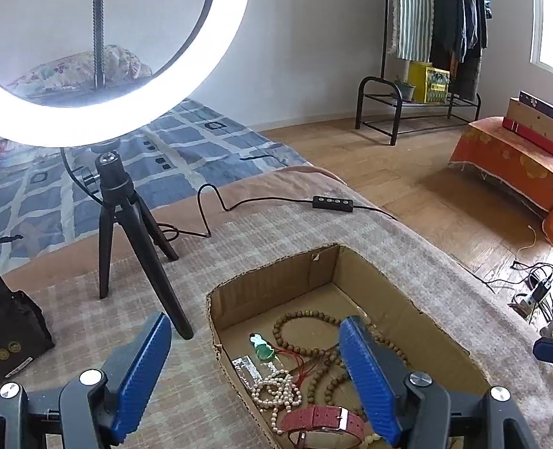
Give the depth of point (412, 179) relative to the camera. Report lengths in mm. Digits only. 1379
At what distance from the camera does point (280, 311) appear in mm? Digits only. 326
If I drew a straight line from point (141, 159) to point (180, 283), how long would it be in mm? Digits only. 498
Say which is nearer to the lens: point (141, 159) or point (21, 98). point (21, 98)
